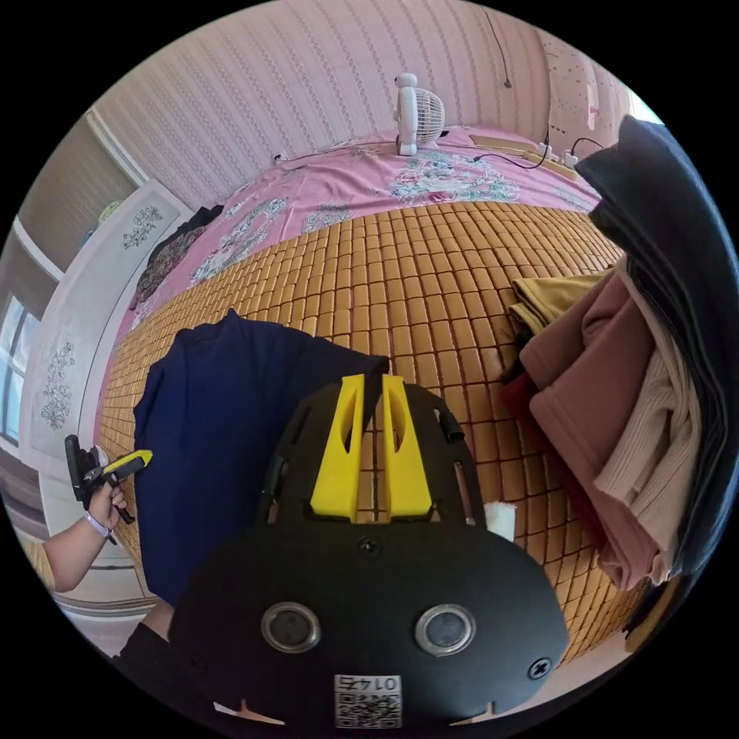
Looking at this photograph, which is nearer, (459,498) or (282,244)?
(459,498)

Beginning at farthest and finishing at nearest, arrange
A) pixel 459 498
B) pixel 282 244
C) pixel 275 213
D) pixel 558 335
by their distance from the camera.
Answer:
pixel 275 213, pixel 282 244, pixel 558 335, pixel 459 498

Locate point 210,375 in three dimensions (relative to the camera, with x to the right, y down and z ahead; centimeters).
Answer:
(-25.1, -0.4, 28.0)

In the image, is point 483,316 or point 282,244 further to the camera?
point 282,244

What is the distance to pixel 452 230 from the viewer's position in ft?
0.888

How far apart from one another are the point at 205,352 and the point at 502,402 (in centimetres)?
42.6

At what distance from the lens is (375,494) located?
0.179 metres

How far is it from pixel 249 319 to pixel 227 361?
0.075 metres

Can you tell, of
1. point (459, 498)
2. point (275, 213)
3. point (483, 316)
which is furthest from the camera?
point (275, 213)

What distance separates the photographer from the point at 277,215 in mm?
445

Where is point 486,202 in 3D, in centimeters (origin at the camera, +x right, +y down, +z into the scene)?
(21.0, -32.4, 28.5)

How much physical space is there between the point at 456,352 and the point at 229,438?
28.5 centimetres

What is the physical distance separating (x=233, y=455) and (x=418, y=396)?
24.2cm

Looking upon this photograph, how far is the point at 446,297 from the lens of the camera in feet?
0.759

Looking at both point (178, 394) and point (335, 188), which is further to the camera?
point (335, 188)

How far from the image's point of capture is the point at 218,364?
281 mm

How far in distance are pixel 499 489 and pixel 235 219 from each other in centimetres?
98.8

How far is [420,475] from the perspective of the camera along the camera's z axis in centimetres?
6.6

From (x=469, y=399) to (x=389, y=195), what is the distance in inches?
16.84

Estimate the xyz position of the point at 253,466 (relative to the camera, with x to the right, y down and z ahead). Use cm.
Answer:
(-13.4, 10.0, 21.0)

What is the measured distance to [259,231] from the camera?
1.428ft

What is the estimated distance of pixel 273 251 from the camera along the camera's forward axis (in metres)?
0.363

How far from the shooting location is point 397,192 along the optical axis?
1.147ft
